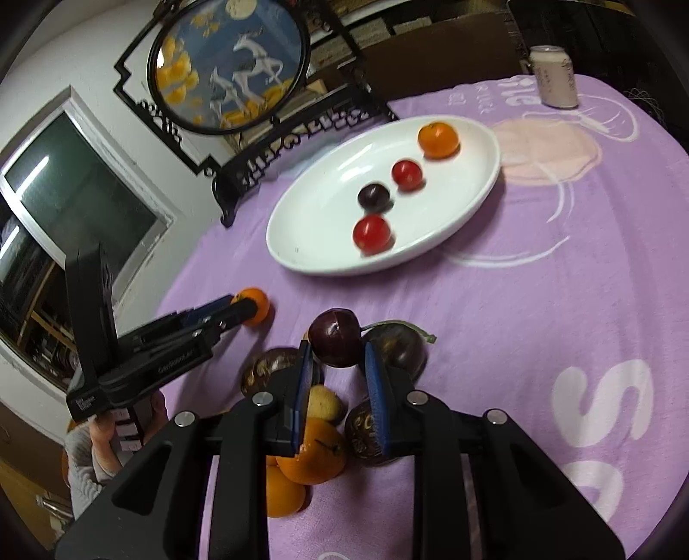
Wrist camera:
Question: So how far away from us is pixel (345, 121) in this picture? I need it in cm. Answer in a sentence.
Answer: The photo places pixel (345, 121) at a depth of 44 centimeters.

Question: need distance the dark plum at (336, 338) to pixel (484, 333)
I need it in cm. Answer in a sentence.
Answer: In the real scene, the dark plum at (336, 338) and pixel (484, 333) are separated by 9 centimeters, point to point.

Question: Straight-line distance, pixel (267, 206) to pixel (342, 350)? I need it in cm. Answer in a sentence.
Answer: The 3D distance between pixel (267, 206) and pixel (342, 350) comes to 38 centimeters.

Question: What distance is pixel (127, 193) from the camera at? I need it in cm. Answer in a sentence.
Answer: The range from the camera to pixel (127, 193) is 101 centimeters.

